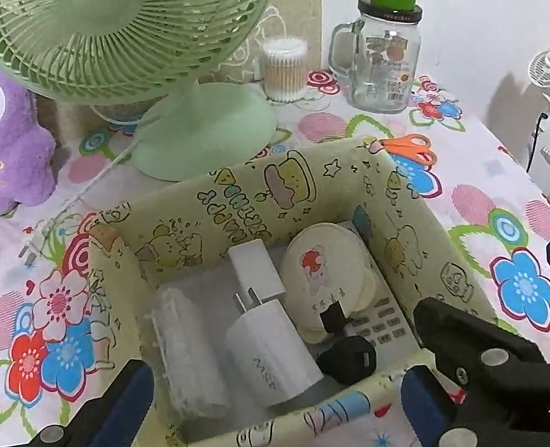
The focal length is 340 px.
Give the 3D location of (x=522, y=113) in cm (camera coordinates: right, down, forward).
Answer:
(65.3, -32.1, 70.7)

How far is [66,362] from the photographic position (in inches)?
9.22

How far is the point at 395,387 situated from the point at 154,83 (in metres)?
0.26

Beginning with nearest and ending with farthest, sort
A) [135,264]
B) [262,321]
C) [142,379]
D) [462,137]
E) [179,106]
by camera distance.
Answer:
[142,379] < [262,321] < [135,264] < [179,106] < [462,137]

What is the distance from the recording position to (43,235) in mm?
310

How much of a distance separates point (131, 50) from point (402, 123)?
32.1cm

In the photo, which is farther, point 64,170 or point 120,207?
point 64,170

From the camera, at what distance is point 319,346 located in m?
0.22

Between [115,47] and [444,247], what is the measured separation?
236 mm

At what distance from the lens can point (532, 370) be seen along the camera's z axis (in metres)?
0.06

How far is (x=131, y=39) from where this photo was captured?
0.607ft

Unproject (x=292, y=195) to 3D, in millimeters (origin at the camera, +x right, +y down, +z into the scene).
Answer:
(12, -19, 236)

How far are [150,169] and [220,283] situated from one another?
0.567ft

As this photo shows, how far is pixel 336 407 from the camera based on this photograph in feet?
0.40

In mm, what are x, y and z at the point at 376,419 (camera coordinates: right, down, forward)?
(71, 133, 199)

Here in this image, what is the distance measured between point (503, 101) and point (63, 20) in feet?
2.82

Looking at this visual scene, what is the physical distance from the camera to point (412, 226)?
195 millimetres

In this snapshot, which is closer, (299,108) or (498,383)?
(498,383)

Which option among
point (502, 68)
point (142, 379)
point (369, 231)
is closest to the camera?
point (142, 379)

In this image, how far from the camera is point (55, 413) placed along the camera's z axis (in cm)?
20.6

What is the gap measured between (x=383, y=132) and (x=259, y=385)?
0.31 metres

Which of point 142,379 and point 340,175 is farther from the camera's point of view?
point 340,175

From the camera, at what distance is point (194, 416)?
0.550ft
